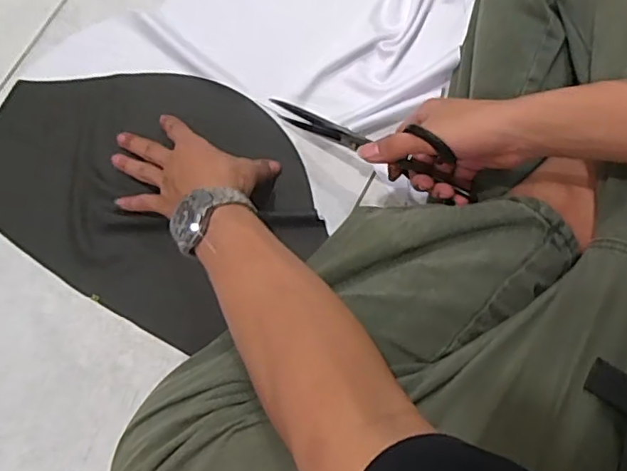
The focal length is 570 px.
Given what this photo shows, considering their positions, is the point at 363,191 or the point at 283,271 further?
the point at 363,191

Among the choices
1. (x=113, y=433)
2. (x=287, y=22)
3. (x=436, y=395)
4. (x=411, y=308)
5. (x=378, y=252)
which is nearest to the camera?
(x=436, y=395)

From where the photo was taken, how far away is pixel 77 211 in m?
0.60

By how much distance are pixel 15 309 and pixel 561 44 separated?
1.881 ft

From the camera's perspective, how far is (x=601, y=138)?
1.334 ft

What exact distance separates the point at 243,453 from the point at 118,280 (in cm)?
28.4

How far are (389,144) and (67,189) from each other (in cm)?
33.9

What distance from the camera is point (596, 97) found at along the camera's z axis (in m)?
0.41

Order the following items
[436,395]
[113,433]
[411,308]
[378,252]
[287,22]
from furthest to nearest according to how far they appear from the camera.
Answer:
[287,22] → [113,433] → [378,252] → [411,308] → [436,395]

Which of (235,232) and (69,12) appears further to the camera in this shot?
(69,12)

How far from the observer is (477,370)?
0.39m

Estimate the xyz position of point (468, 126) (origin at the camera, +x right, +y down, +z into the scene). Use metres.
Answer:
(0.123, -0.086, 0.438)

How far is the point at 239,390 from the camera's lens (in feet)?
1.27

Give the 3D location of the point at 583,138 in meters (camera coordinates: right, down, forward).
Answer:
(0.204, -0.074, 0.411)

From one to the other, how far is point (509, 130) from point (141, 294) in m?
0.38

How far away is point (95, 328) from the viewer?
57.6cm

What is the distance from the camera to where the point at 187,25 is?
637mm

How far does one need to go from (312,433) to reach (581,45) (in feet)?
1.30

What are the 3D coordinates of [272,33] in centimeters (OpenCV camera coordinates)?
(-4.4, -22.3, 63.3)

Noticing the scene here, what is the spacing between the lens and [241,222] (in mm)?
436

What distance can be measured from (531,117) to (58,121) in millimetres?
480

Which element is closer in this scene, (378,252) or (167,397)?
(167,397)

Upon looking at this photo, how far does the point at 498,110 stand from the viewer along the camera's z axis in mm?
433
